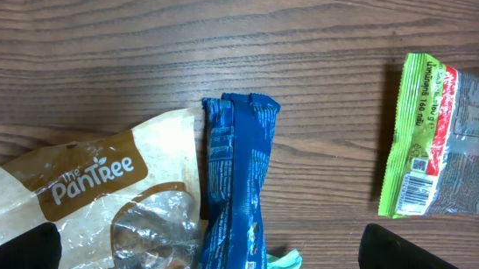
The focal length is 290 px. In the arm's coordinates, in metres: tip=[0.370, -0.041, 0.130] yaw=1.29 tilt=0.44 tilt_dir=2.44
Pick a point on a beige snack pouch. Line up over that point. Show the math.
Beige snack pouch: pixel (110, 187)
Going straight down, the gripper lands at: (175, 178)
Offset right in the image ≈ -0.044 m
Offset up in the image ≈ -0.003 m
Image right, in the arm's axes = (cos(yaw), sin(yaw)) = (cos(1.29), sin(1.29)) = (0.277, 0.961)
Image up, in the arm's axes = (-sin(yaw), cos(yaw)) = (-0.961, 0.277)
Move = offset right × image right + offset up × image up = -0.044 × (0.277, 0.961) + (-0.003) × (-0.961, 0.277) = (-0.009, -0.043) m
Target = tip + move = (0.370, -0.041) + (-0.009, -0.043) = (0.361, -0.084) m
Length of the move = √((-0.009)² + (-0.043)²) = 0.044 m
Lined up before moving (within 0.02 m)? 0.044 ≥ 0.02, so no
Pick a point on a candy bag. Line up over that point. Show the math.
Candy bag: pixel (435, 168)
Going straight down, the gripper lands at: (175, 178)
Offset right in the image ≈ 0.223 m
Offset up in the image ≈ 0.003 m
Image right, in the arm's axes = (cos(yaw), sin(yaw)) = (cos(1.29), sin(1.29)) = (0.277, 0.961)
Image up, in the arm's axes = (-sin(yaw), cos(yaw)) = (-0.961, 0.277)
Move = offset right × image right + offset up × image up = 0.223 × (0.277, 0.961) + 0.003 × (-0.961, 0.277) = (0.059, 0.215) m
Target = tip + move = (0.370, -0.041) + (0.059, 0.215) = (0.429, 0.174) m
Length of the move = √(0.059² + 0.215²) = 0.223 m
Lined up before moving (within 0.02 m)? 0.223 ≥ 0.02, so no
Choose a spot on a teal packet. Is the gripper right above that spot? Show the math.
Teal packet: pixel (284, 266)
Going straight down, the gripper lands at: (175, 178)
Offset right in the image ≈ 0.090 m
Offset up in the image ≈ -0.079 m
Image right, in the arm's axes = (cos(yaw), sin(yaw)) = (cos(1.29), sin(1.29)) = (0.277, 0.961)
Image up, in the arm's axes = (-sin(yaw), cos(yaw)) = (-0.961, 0.277)
Move = offset right × image right + offset up × image up = 0.090 × (0.277, 0.961) + (-0.079) × (-0.961, 0.277) = (0.101, 0.065) m
Target = tip + move = (0.370, -0.041) + (0.101, 0.065) = (0.471, 0.024) m
Length of the move = √(0.101² + 0.065²) = 0.120 m
Lined up (within 0.02 m)? 0.120 ≥ 0.02, so no
